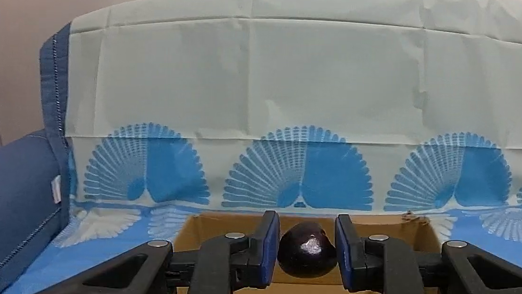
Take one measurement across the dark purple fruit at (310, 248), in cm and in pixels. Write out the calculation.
Real size ≈ 2.1 cm
Edge pixels: (281, 267), (328, 238)
Size in the image = sqrt((328 - 281)^2 + (267 - 238)^2) = 55 px
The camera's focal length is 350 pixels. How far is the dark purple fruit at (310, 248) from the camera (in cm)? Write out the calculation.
Distance = focal length * real size / size in the image = 350 * 2.1 / 55 = 13.4 cm
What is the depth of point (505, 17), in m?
0.62
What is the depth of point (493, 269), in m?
0.08
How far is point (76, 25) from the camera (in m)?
0.61
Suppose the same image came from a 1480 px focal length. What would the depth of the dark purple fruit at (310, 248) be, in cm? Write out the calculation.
Distance = focal length * real size / size in the image = 1480 * 2.1 / 55 = 56.5 cm
